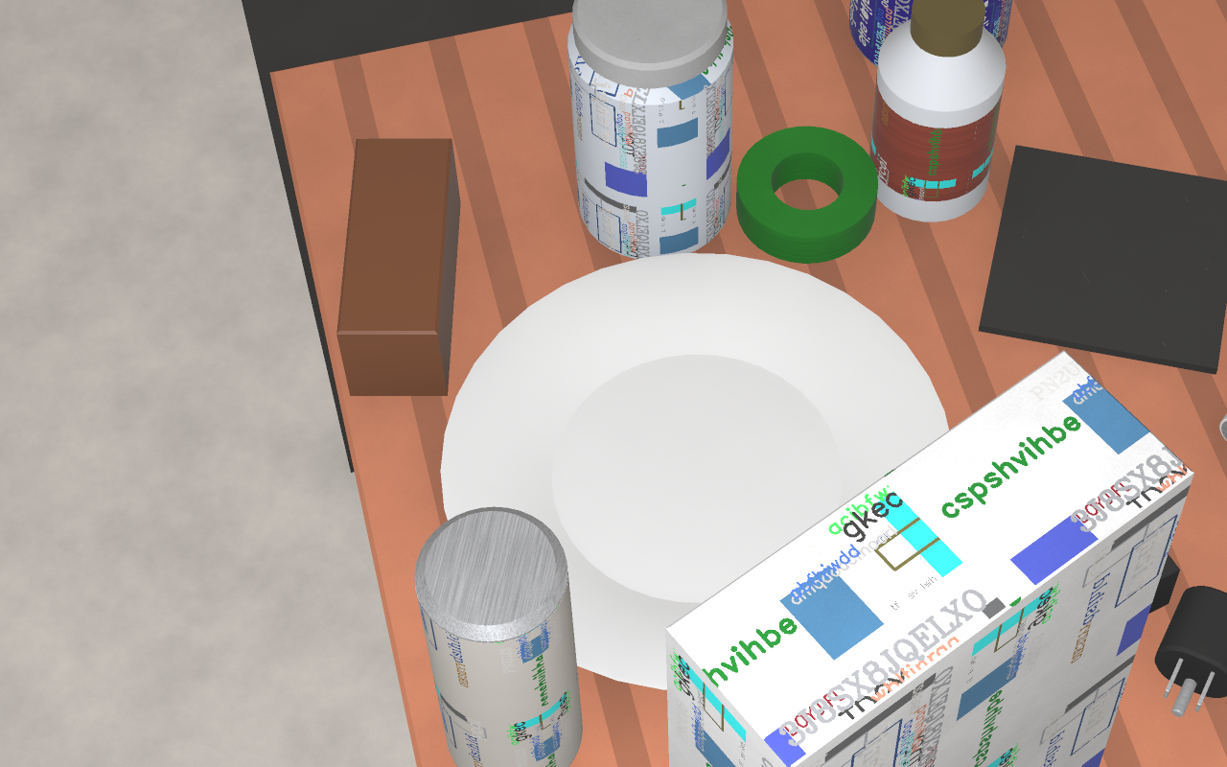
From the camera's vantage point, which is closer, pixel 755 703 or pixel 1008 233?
pixel 755 703

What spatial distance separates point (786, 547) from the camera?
724 millimetres

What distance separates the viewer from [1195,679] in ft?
3.091

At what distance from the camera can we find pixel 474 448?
1008mm

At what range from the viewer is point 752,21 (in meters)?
1.149

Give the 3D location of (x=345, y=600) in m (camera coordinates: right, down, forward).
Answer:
(-0.209, 0.169, 1.903)

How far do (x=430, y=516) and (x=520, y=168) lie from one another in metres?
0.185

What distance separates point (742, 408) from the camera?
3.365ft

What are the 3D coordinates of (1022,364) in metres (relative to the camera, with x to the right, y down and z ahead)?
(0.174, -0.008, 1.038)

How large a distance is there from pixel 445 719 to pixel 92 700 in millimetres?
1017

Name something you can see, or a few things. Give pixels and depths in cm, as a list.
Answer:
- tile [1111,260]: 106.2 cm

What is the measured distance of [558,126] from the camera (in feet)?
3.668

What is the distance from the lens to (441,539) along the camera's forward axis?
84.6 cm

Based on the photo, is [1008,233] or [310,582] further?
[310,582]

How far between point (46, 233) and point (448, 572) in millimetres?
1358

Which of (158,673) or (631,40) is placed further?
(158,673)

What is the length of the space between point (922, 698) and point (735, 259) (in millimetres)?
369

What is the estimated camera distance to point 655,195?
1.028 m
